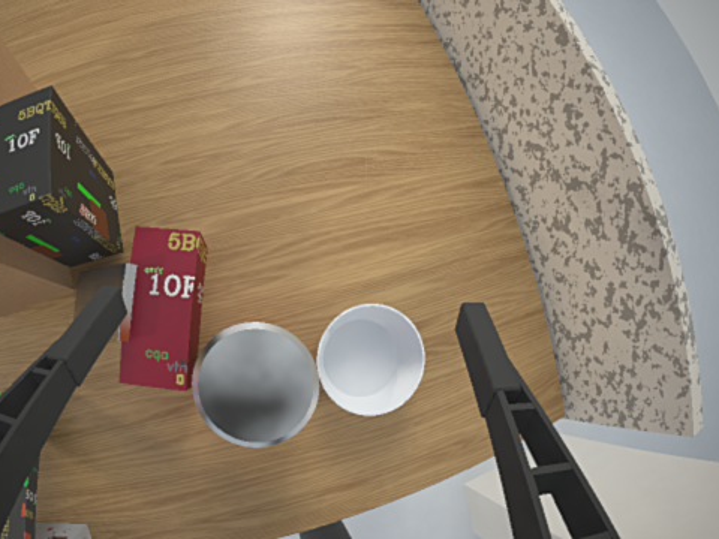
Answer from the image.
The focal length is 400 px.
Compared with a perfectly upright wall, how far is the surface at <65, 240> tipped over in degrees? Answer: 0 deg
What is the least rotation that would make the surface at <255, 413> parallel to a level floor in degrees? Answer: 0 deg
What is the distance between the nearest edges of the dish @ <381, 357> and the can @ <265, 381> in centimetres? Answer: 1 centimetre
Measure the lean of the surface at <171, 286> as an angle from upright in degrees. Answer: 90 deg
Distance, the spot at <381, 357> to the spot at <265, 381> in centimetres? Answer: 15 centimetres
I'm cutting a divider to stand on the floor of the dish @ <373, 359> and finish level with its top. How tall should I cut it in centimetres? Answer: 3 centimetres
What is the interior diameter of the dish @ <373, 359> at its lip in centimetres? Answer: 9 centimetres
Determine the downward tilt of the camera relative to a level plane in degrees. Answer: 71 deg
